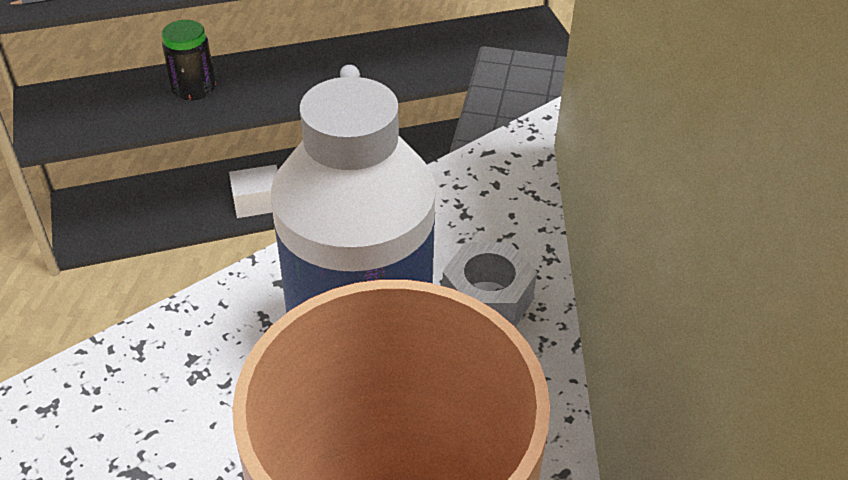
From where the picture was taken, the nut @ (493,270) is about 386 mm away.
From where the picture was taken, the spot at pixel (594,410) is about 340 mm away.
From where the picture was taken, the spot at pixel (402,304) is about 249 mm away.
From where the picture was taken, the bottle @ (351,195) is about 294 mm away.
From where the picture was taken, the spot at pixel (563,4) is about 2076 mm away.
From where the picture was taken, the spot at pixel (826,313) is about 148 mm away.
Of the two, the spot at pixel (391,285) and the spot at pixel (727,145), the one nearest the camera is the spot at pixel (727,145).
The image puts the spot at pixel (500,461) at a depth of 269 mm.
